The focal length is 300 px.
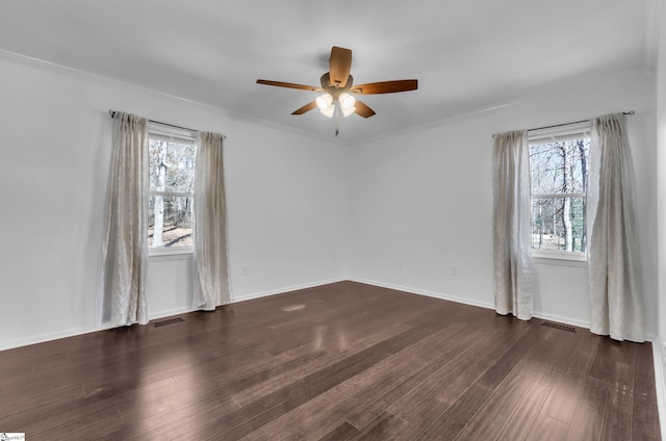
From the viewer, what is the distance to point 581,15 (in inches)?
85.4

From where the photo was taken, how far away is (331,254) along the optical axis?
551 cm

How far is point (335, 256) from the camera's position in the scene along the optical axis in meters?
5.58

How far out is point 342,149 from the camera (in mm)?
5734

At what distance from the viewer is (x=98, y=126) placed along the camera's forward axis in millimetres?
3166

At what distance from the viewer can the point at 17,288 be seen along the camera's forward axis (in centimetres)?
277

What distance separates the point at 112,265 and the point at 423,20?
3649 millimetres

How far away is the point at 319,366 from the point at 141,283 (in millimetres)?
2220

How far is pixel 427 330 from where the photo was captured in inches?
124

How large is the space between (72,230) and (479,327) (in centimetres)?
430

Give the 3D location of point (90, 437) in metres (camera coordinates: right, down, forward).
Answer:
(-1.27, 1.14, 1.59)

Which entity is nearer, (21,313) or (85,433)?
(85,433)

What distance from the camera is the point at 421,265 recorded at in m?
4.69

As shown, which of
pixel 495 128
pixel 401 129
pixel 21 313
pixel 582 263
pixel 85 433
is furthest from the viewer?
pixel 401 129

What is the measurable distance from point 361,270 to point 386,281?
0.59 meters

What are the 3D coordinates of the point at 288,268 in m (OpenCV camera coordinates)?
(-0.71, 0.77, 4.86)

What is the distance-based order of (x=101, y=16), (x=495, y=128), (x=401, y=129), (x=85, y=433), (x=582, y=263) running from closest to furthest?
(x=85, y=433) → (x=101, y=16) → (x=582, y=263) → (x=495, y=128) → (x=401, y=129)

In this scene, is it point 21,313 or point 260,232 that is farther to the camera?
point 260,232

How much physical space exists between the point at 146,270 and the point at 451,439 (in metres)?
3.24

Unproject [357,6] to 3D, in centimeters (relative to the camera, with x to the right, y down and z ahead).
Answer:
(17, -146, 208)

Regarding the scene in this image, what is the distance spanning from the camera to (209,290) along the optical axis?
12.5 ft

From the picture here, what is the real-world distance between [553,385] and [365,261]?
11.7ft
